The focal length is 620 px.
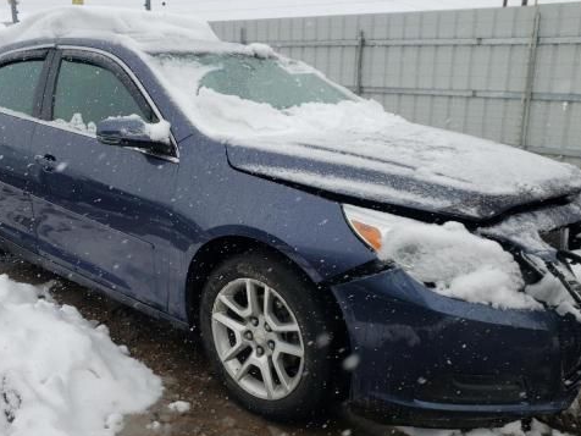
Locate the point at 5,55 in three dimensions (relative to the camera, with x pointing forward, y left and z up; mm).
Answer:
(3962, 1850, 1054)

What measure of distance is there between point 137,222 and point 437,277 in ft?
4.68

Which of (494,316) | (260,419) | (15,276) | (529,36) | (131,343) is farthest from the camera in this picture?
(529,36)

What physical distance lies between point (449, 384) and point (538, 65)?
26.5 feet

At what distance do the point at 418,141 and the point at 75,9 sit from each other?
8.66 ft

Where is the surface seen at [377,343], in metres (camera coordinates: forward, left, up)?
(2.22, -0.31, -0.45)

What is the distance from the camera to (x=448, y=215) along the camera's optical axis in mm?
2260

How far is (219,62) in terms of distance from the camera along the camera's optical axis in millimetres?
3423

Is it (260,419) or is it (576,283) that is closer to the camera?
(576,283)

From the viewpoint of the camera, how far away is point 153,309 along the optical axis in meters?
2.97

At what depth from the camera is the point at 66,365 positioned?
2.70 m

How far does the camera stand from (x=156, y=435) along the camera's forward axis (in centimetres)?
249

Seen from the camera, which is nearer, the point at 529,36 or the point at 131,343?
the point at 131,343

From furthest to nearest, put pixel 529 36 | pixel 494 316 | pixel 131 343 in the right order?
1. pixel 529 36
2. pixel 131 343
3. pixel 494 316

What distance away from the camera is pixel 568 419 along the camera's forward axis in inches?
106

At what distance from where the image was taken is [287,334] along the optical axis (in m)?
2.51

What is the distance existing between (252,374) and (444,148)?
1357 mm

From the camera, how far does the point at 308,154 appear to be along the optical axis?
2560 millimetres

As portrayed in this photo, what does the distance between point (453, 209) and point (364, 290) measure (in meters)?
0.43

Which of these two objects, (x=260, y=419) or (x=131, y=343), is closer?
(x=260, y=419)

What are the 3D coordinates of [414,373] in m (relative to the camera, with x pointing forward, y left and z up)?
(2.20, -0.44, -0.55)

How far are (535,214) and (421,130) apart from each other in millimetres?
1132

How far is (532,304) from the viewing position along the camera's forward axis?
2.18 metres
